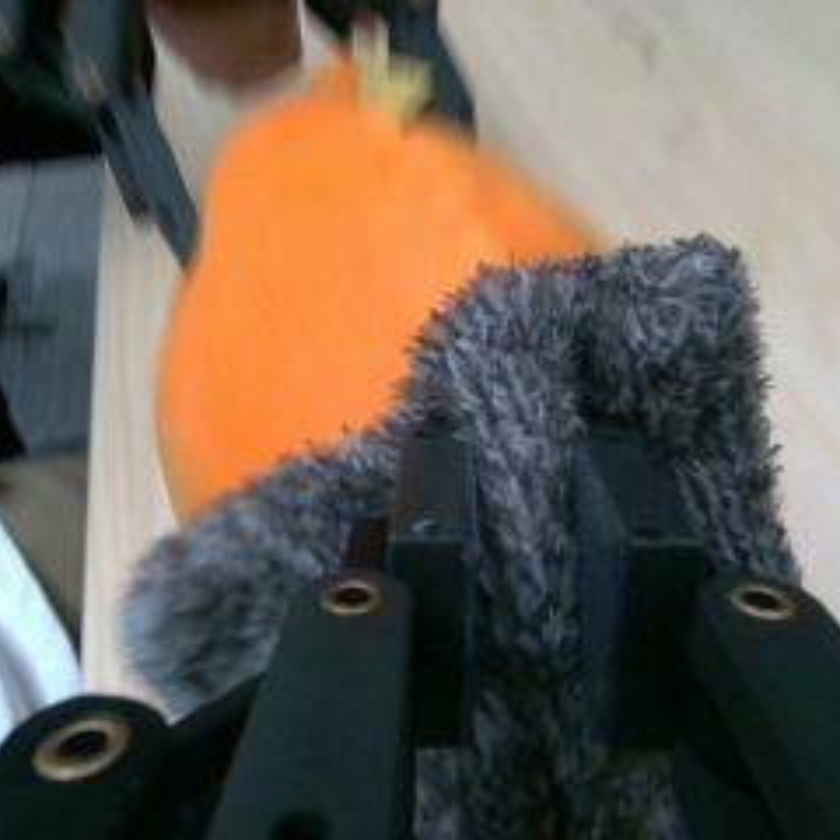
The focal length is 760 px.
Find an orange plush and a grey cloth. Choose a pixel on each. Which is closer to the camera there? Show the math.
Orange plush: at (362, 208), depth: about 14.8 cm
Grey cloth: at (600, 337), depth: about 9.8 cm
Depths: 9.8 < 14.8
Closer to the camera: grey cloth
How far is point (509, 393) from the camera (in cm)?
9.6
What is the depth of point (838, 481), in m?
0.211
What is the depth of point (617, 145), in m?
0.314
